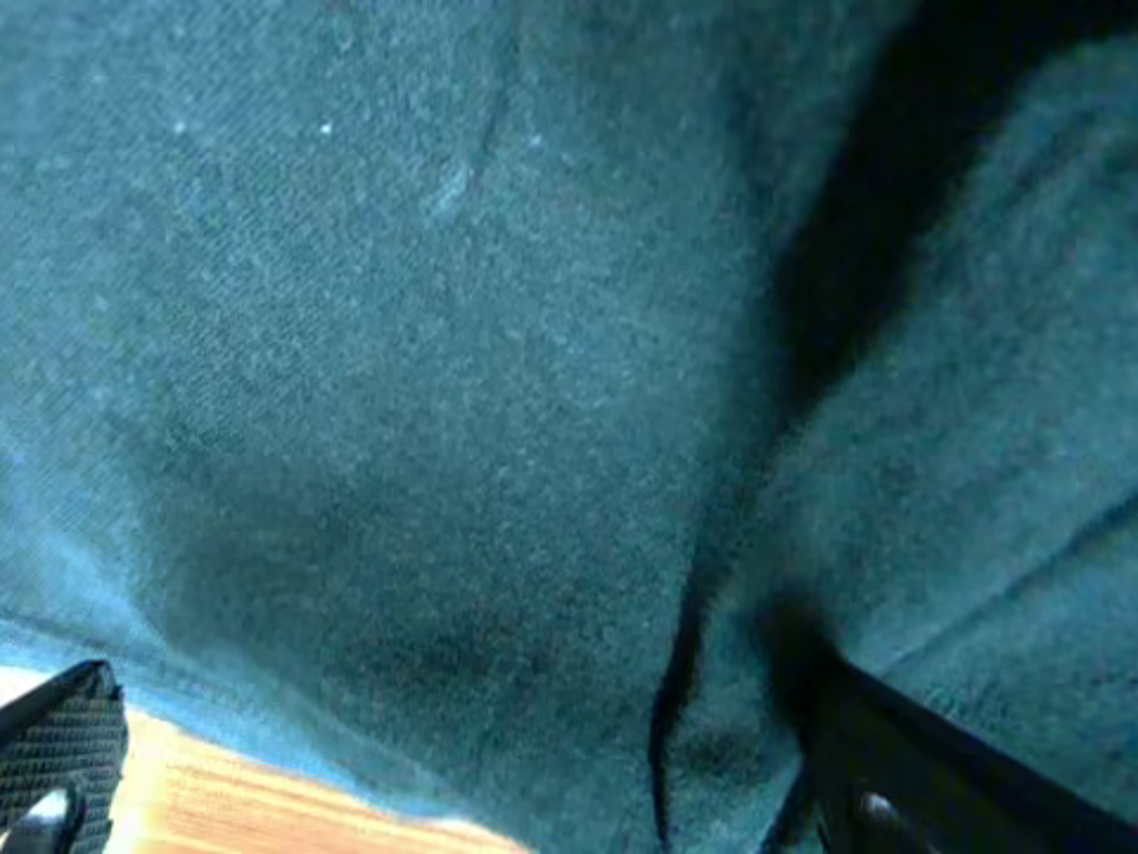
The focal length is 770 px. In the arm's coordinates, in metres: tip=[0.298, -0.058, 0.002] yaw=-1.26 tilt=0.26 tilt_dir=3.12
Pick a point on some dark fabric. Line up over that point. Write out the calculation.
Dark fabric: at (399, 342)
Where the gripper would land: (470, 628)
Gap right in the picture ≈ -0.008 m
Gap up in the picture ≈ 0.045 m
Picture right, in the arm's axes = (cos(yaw), sin(yaw)) = (cos(-1.26), sin(-1.26)) = (0.306, -0.952)
Picture up, in the arm's axes = (-sin(yaw), cos(yaw)) = (0.952, 0.306)
Move = gap right × picture right + gap up × picture up = -0.008 × (0.306, -0.952) + 0.045 × (0.952, 0.306) = (0.040, 0.021) m
Goal = tip + move = (0.298, -0.058) + (0.040, 0.021) = (0.338, -0.037) m
Distance to move = √(0.040² + 0.021²) = 0.045 m
Lined up before the move (within 0.02 m)? 0.045 ≥ 0.02, so no
